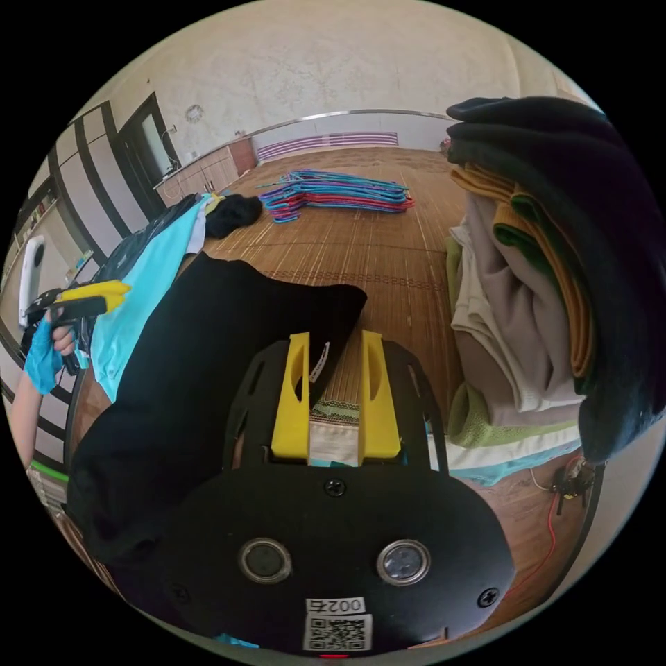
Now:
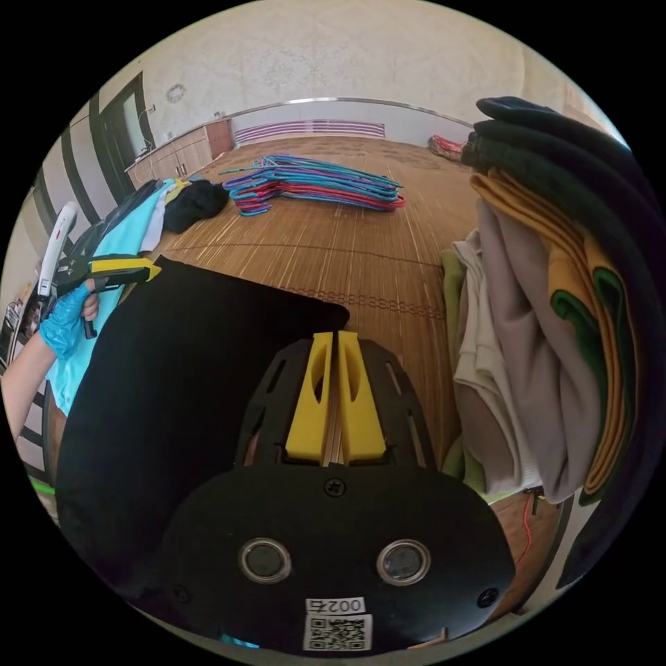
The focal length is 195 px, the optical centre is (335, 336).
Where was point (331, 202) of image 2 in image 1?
[351, 208]
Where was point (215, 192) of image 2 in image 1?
[250, 203]
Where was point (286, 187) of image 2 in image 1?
[312, 198]
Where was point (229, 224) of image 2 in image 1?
[266, 229]
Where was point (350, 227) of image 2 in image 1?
[367, 227]
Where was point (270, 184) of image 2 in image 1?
[298, 195]
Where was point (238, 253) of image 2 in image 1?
[275, 251]
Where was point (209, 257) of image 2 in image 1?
[251, 254]
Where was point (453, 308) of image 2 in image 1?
[452, 279]
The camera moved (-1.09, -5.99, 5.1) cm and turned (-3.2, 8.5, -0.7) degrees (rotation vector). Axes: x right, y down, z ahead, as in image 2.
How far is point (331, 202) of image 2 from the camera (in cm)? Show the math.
Match in image 1: (351, 208)
Lens distortion: too large to triangulate
Depth by eye ≈ 38.9 cm
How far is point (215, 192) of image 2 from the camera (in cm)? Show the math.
Match in image 1: (250, 203)
Lens distortion: too large to triangulate
Depth by eye ≈ 35.2 cm
